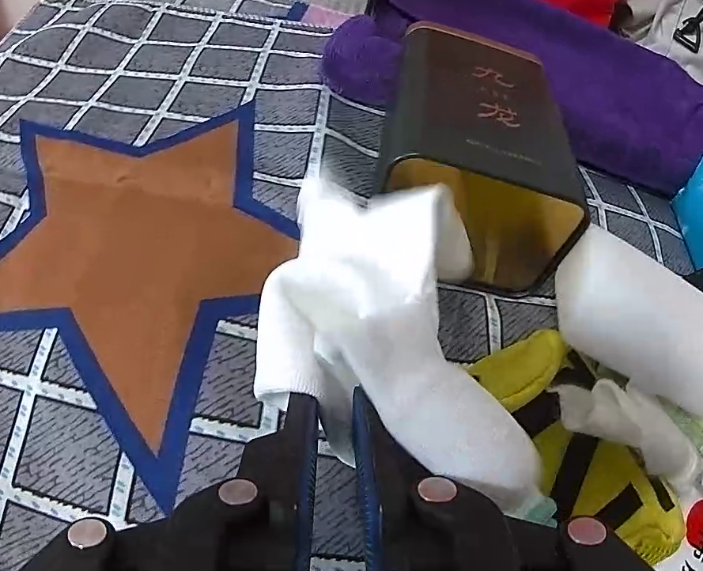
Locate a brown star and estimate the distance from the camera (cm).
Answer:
(134, 261), 17.7 cm

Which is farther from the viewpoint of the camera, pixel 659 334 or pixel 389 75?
pixel 389 75

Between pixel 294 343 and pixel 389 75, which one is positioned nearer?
pixel 294 343

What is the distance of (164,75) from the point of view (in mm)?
253

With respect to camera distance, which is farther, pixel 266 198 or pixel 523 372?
pixel 266 198

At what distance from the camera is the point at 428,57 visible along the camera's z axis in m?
0.20

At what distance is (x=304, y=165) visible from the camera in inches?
8.78

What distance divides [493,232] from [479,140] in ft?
0.12

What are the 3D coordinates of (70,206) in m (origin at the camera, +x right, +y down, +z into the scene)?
(-0.122, -0.034, 0.184)

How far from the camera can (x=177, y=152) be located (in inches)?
8.46

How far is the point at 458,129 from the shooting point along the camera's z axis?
0.17 m

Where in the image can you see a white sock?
[372,293]

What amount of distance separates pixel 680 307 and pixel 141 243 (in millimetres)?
206

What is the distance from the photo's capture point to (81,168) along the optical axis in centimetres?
19.6

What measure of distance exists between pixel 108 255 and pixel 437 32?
0.611 feet

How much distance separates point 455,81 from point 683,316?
0.427 ft

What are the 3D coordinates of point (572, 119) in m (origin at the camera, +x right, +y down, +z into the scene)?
(0.134, -0.099, 0.260)

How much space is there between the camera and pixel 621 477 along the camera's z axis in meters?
0.15

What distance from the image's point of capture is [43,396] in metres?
0.14

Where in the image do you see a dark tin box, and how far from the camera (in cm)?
[466, 144], 16.5 cm
